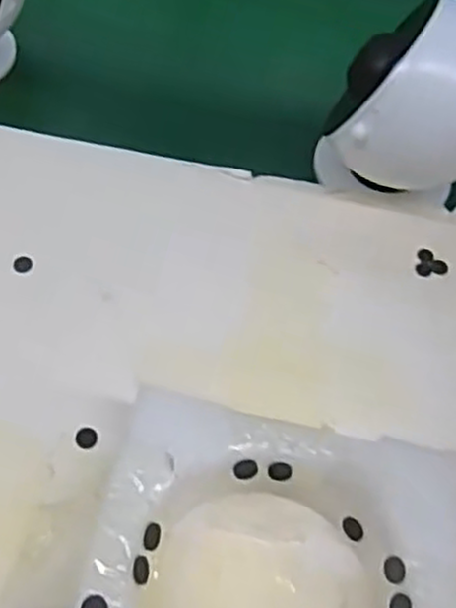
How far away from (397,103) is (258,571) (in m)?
0.235

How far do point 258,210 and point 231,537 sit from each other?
18.4cm

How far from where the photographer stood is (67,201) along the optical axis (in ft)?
1.405

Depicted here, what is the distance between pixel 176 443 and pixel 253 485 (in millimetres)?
38

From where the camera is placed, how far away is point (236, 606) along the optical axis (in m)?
0.331

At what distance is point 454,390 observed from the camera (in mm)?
396

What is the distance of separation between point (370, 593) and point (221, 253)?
0.601 feet

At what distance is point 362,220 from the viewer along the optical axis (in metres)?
0.447

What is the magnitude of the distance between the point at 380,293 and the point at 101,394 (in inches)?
6.55

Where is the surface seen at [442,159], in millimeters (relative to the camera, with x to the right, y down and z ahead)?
(116, -79, 400)

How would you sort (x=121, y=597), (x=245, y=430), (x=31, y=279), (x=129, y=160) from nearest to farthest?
(x=121, y=597)
(x=245, y=430)
(x=31, y=279)
(x=129, y=160)

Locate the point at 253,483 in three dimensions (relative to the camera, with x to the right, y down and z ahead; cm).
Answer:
(1.0, 7.6, 33.0)

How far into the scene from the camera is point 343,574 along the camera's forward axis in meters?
0.340

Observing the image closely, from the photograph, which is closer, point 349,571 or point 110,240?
point 349,571

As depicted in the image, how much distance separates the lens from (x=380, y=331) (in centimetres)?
40.9

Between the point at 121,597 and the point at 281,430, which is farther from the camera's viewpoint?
the point at 281,430

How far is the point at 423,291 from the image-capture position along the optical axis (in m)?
0.429

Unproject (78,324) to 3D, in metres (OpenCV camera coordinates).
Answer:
(-0.080, 0.010, 0.391)

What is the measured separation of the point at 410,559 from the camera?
31.5cm

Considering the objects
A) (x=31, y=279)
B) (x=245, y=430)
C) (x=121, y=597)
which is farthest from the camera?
(x=31, y=279)

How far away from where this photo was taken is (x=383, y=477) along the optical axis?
1.088ft

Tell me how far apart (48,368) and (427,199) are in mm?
252

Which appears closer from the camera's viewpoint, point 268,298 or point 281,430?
point 281,430
